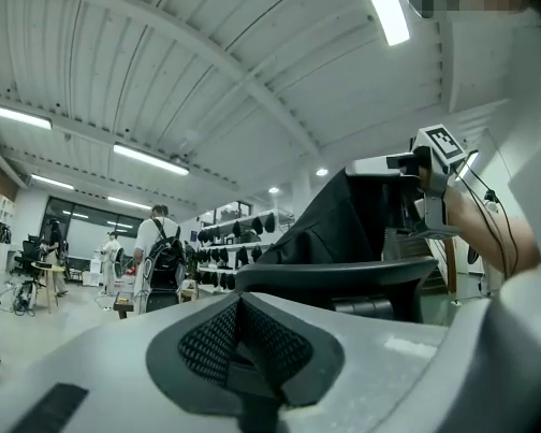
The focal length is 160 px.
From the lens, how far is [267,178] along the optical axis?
127.32 inches

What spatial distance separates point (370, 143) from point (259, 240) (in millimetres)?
2226

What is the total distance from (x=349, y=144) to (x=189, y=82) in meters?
2.339

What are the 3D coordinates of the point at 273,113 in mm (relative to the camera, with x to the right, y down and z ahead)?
(63, -1160, 1653)

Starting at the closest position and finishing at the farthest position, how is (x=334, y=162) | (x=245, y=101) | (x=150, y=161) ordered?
(x=245, y=101) → (x=150, y=161) → (x=334, y=162)

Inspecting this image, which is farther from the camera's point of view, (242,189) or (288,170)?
(242,189)

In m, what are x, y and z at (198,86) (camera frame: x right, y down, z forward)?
(-0.746, -1.449, 1.370)

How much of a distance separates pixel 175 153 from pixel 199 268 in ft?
7.617

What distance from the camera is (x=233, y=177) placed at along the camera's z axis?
3.444 metres

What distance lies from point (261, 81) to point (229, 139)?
1.046m

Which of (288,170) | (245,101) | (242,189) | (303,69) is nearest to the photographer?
(303,69)

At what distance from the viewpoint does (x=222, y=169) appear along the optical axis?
305.7cm

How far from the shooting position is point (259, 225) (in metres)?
2.375

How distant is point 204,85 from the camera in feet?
4.516

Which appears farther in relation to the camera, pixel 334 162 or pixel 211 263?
pixel 211 263

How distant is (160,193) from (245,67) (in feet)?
13.056

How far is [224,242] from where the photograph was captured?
296.8cm

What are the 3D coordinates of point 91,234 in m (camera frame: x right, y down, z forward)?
(-5.072, 0.601, 2.978)

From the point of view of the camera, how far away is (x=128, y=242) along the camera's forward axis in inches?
140.78

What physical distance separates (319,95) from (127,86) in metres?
2.258

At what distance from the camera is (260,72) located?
4.353 ft

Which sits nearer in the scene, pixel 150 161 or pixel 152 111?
pixel 152 111

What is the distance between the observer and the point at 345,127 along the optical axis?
7.046ft
